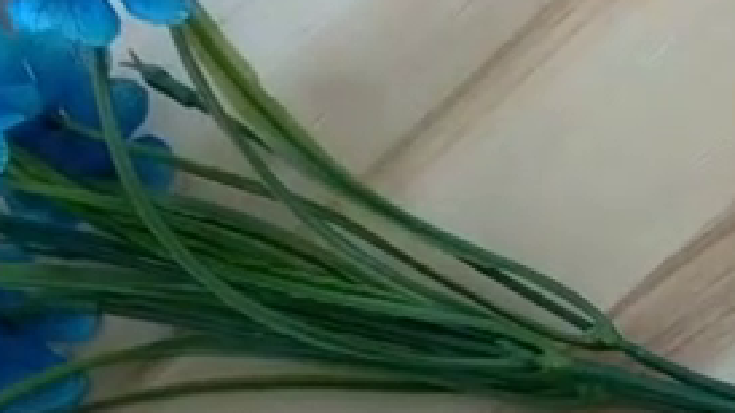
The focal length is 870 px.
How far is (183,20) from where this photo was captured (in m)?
0.161

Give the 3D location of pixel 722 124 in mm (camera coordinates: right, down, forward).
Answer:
(71, -17, 167)

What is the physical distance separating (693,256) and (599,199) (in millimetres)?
22

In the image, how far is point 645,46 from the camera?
0.176 meters

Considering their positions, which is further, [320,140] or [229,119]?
[320,140]

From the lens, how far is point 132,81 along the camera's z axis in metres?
0.201

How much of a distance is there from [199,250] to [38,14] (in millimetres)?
49

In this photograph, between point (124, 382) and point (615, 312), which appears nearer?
point (615, 312)

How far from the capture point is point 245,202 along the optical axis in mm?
190

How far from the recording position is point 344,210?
18.5cm

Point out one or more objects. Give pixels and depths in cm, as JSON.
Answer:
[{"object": "blue-blossomed spray", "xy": [63, 226], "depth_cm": 18.8}]

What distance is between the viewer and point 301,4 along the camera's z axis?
0.664 ft

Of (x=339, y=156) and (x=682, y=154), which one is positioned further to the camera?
(x=339, y=156)

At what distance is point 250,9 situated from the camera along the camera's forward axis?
20.6cm

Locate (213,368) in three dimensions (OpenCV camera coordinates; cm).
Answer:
(-3.2, 3.4, 18.7)

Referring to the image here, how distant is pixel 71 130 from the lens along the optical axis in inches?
7.26

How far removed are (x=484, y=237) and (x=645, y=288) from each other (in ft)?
0.112
